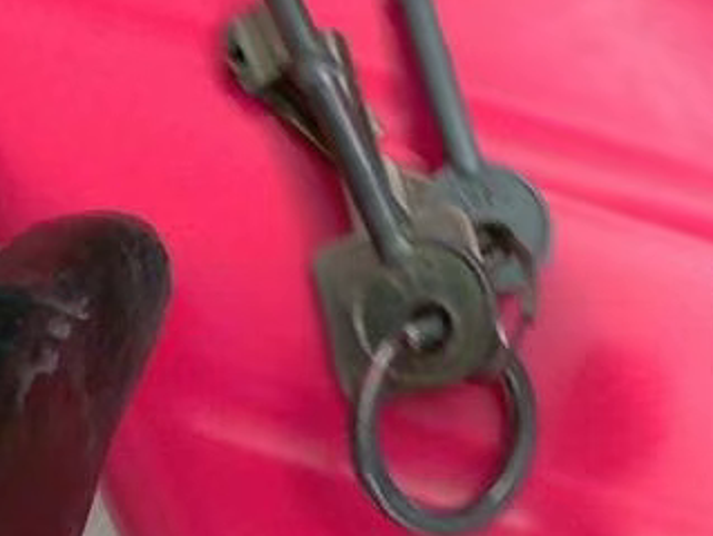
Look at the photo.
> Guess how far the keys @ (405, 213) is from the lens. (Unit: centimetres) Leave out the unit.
11.9
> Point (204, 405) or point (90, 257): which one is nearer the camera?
point (90, 257)
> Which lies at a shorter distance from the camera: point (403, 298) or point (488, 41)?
point (403, 298)
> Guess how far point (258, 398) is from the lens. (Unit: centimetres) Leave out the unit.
12.0
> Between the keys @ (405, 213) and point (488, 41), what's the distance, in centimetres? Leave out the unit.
3.5
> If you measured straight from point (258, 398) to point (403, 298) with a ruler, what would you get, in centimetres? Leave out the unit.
2.4
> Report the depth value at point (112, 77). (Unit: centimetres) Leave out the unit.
13.2
